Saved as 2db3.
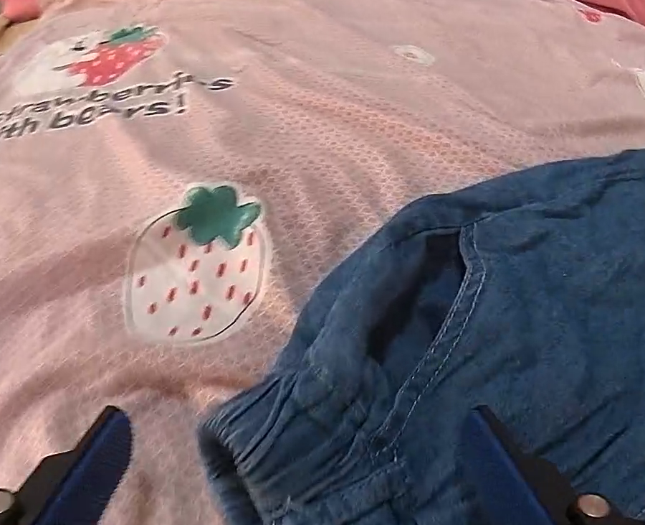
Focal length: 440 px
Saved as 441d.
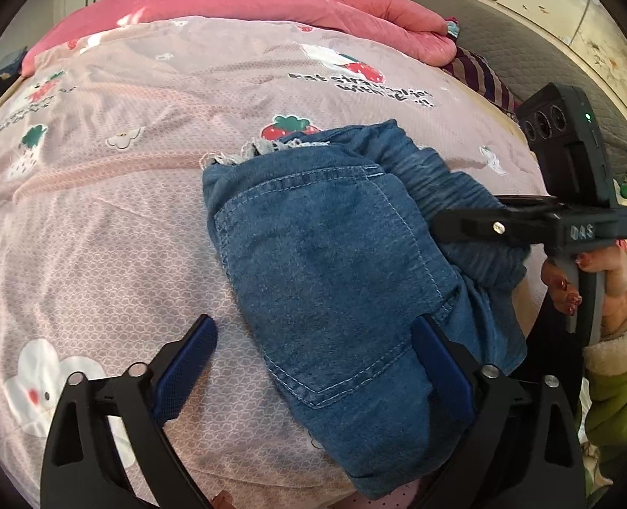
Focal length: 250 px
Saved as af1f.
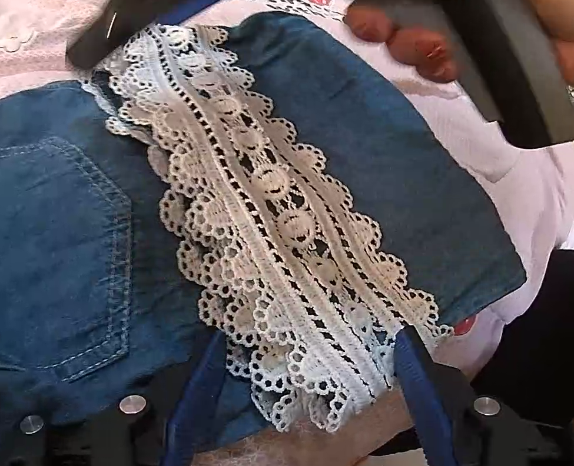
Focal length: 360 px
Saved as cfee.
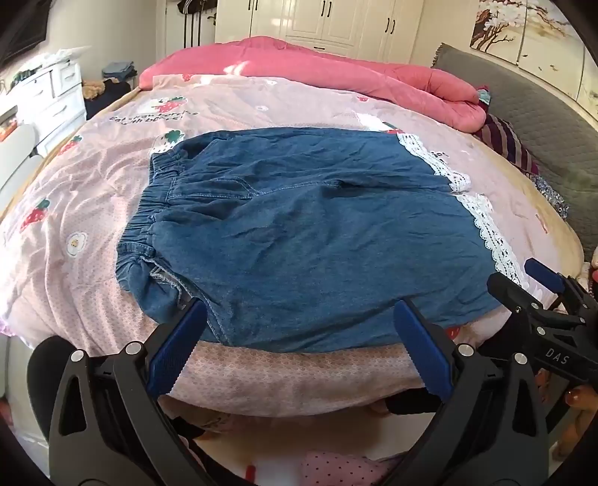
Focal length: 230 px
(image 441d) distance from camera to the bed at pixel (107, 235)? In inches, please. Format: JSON {"value_in": 4.4}
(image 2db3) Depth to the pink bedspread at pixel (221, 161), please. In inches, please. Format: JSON {"value_in": 8.3}
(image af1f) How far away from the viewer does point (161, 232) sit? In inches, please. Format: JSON {"value_in": 4.6}
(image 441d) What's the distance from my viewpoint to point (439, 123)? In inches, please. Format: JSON {"value_in": 12.1}
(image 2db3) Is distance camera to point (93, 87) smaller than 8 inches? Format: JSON {"value": false}
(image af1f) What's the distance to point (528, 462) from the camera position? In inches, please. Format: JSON {"value_in": 2.0}
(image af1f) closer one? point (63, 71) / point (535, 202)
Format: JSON {"value": "point (63, 71)"}
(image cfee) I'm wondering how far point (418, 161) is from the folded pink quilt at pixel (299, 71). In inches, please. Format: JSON {"value_in": 21.3}
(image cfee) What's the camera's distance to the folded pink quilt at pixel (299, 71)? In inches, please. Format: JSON {"value_in": 24.8}
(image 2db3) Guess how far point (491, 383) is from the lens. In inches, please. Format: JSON {"value_in": 4.9}
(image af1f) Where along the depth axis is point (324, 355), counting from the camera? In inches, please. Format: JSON {"value_in": 4.1}
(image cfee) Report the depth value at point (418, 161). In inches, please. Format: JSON {"value_in": 14.7}
